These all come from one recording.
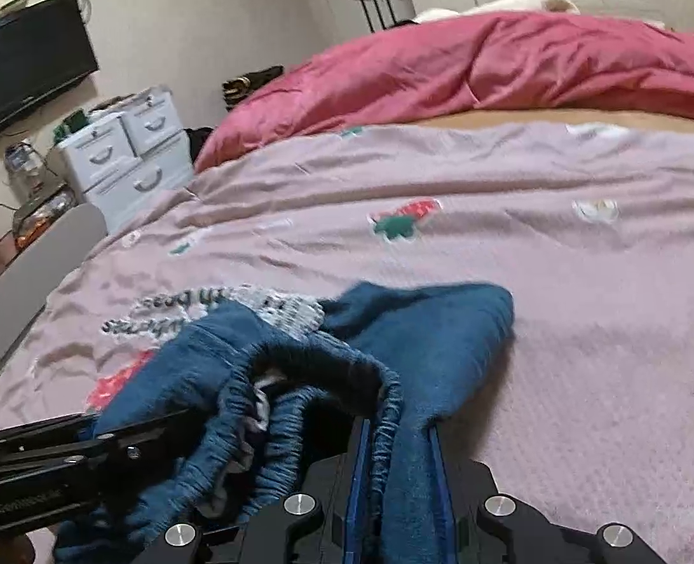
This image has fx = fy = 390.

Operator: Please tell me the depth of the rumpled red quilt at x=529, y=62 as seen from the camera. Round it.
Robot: 0.54 meters.
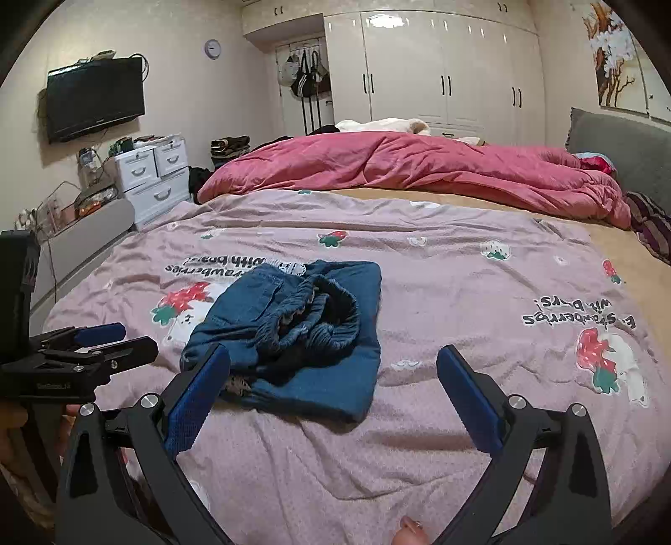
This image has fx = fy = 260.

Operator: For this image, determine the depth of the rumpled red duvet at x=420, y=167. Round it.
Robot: 0.74 meters.
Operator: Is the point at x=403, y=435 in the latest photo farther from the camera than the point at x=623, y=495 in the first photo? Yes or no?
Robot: Yes.
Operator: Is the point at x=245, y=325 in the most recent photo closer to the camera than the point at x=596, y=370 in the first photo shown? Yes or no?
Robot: No.
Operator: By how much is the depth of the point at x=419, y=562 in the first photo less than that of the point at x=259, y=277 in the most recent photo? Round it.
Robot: 0.22 meters.
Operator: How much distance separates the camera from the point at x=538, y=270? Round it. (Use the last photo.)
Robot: 0.33 meters.
